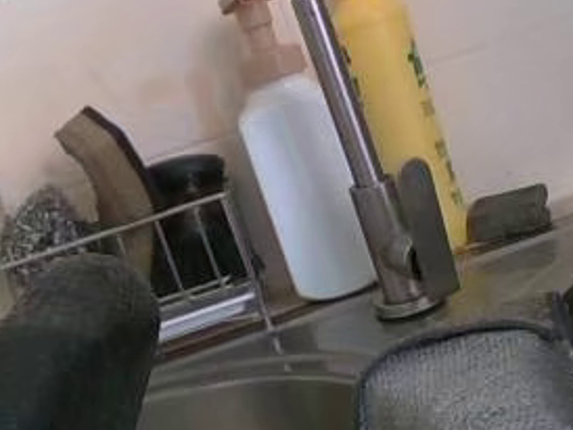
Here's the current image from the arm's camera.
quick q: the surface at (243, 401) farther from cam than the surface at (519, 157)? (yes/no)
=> no
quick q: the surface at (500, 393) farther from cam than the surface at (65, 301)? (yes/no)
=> yes
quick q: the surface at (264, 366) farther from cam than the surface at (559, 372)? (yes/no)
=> yes
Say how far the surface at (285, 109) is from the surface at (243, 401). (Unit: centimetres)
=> about 16.4 centimeters
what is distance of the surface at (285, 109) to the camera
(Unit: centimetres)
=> about 48.6 centimeters
